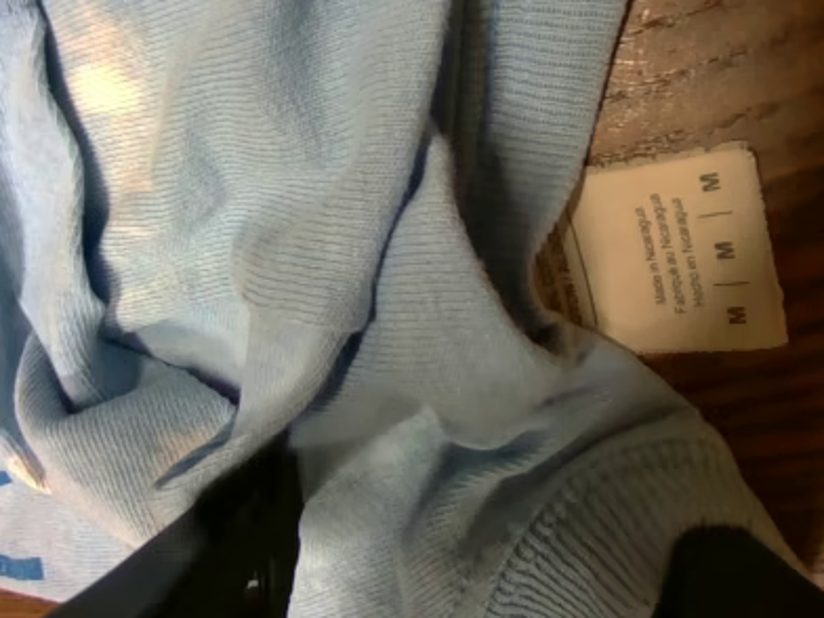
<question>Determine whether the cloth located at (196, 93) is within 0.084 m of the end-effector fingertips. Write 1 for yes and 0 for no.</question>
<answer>1</answer>
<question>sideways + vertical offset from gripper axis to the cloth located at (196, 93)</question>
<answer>0.032 m left, 0.052 m up</answer>
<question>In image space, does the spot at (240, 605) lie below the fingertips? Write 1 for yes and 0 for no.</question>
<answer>1</answer>
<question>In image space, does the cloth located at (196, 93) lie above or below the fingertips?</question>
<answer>above</answer>
